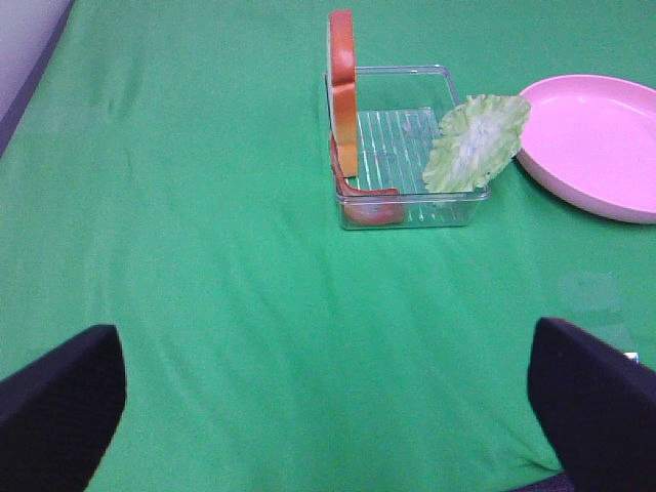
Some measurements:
The surface at (71,55) sits deeper in the scene than the surface at (576,427), by 52 centimetres.
Relative to the camera, the surface at (625,312) sits at a depth of 42 centimetres.
Straight-line distance, the surface at (379,327) to the surface at (404,407): 6 centimetres.
Measured from the camera, the surface at (142,165) is 51 centimetres away.
Looking through the camera, the surface at (379,327) is about 40 centimetres away.
As for the surface at (17,396) and the surface at (404,407), the farther away is the surface at (404,407).
A straight line from the surface at (17,396) to the surface at (142,165) would be 45 centimetres long.
The surface at (71,55) and the surface at (576,427) sit about 68 centimetres from each other.
